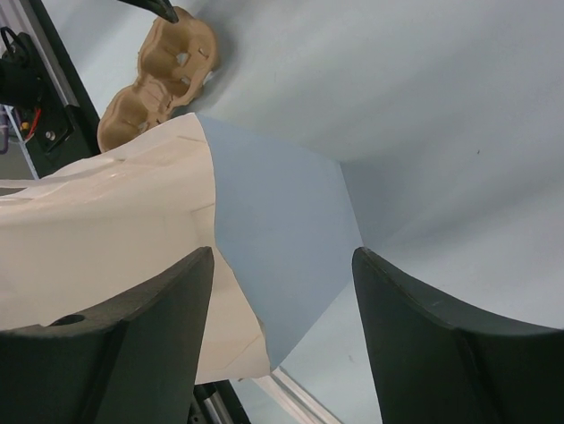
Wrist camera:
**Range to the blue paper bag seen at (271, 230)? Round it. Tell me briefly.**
Roughly 0.18 m from the viewpoint.

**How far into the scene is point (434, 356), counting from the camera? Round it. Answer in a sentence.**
I'd estimate 0.07 m.

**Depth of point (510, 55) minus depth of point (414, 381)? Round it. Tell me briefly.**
0.24 m farther.

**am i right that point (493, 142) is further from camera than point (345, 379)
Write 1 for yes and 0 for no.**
0

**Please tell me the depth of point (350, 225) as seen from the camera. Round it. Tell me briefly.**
Close to 0.35 m.

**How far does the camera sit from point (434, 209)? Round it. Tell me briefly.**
Somewhere near 0.35 m.

